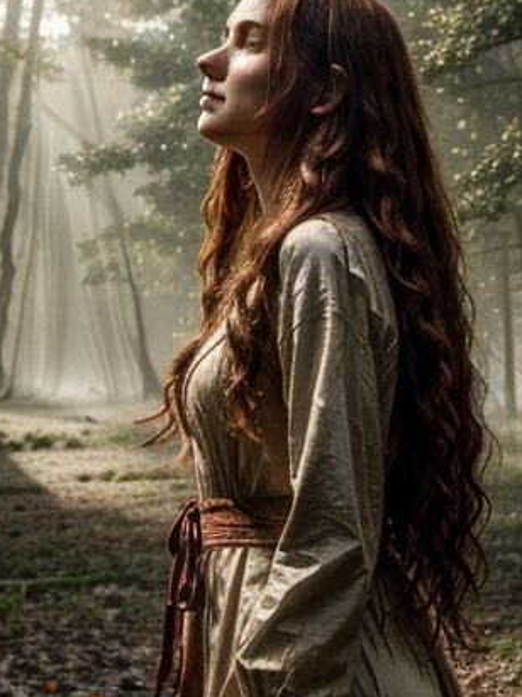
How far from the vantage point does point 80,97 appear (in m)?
60.1

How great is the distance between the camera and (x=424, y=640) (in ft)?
9.97

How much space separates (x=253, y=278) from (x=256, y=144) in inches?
15.5

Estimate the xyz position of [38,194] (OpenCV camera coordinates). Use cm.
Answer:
(-725, -501, 5033)

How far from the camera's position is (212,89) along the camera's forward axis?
10.5 ft

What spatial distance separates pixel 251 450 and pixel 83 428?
26913 millimetres

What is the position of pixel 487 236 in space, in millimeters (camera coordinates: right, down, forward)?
(5765, -2841, 39430)

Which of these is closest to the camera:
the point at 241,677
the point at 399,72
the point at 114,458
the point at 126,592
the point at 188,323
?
the point at 241,677

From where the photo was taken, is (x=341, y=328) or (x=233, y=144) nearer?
(x=341, y=328)

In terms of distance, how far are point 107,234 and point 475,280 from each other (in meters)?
9.61

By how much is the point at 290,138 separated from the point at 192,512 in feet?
2.61

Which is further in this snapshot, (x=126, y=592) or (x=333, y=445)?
(x=126, y=592)

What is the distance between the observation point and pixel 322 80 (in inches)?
122

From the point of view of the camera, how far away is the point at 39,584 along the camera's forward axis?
12410 mm

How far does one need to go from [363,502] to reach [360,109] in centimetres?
82

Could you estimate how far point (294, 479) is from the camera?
2.69 meters

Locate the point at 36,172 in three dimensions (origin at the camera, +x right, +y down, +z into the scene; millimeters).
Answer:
(-7907, -6190, 54464)

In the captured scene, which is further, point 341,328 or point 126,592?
point 126,592

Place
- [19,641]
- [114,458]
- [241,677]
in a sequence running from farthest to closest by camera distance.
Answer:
[114,458]
[19,641]
[241,677]

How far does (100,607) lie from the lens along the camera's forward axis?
11838 millimetres

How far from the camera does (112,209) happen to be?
45777 mm

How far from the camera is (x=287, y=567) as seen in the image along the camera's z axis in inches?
104

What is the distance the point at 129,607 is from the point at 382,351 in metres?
9.42
